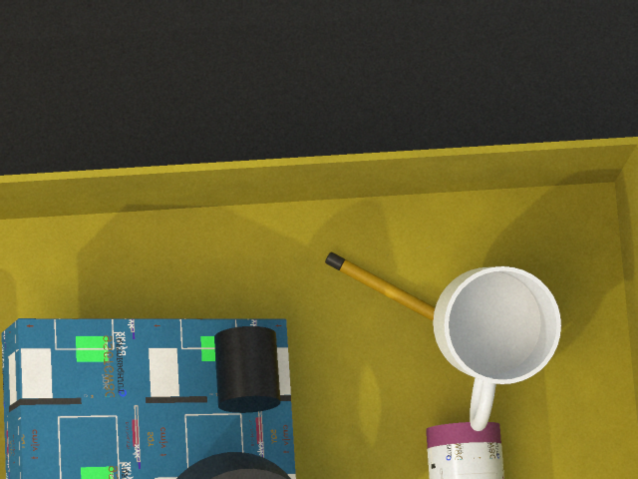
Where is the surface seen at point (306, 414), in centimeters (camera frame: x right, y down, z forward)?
(-0.9, 13.2, 155.5)

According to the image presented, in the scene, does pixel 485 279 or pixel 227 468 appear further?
pixel 485 279

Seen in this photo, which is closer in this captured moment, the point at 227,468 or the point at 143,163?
the point at 227,468

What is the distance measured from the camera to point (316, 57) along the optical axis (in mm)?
1616

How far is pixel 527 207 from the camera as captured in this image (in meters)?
1.588

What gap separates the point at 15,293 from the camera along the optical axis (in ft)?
5.165

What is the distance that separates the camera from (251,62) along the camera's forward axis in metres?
1.615

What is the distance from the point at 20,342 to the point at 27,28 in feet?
0.975

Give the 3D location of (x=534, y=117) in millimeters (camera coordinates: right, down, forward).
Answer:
(168, -95, 1605)

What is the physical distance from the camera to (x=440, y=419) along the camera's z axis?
1554 millimetres

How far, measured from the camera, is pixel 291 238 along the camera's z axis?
158.3cm

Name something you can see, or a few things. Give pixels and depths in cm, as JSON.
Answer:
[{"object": "cylinder", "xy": [247, 369], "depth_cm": 144.8}, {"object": "pen", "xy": [380, 285], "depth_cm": 156.5}]

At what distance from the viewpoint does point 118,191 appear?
4.983 feet

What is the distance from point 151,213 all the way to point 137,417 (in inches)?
7.59

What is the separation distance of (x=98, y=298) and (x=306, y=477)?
0.209 metres

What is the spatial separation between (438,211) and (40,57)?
33.4cm

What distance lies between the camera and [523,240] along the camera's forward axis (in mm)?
1582
